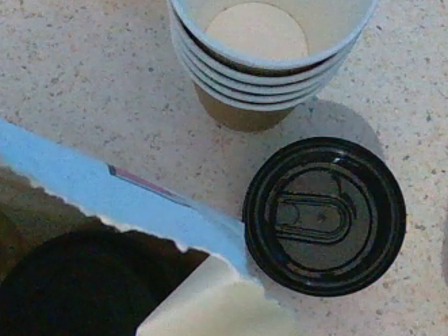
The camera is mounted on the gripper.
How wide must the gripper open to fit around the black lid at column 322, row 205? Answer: I'd say 9.0 centimeters.
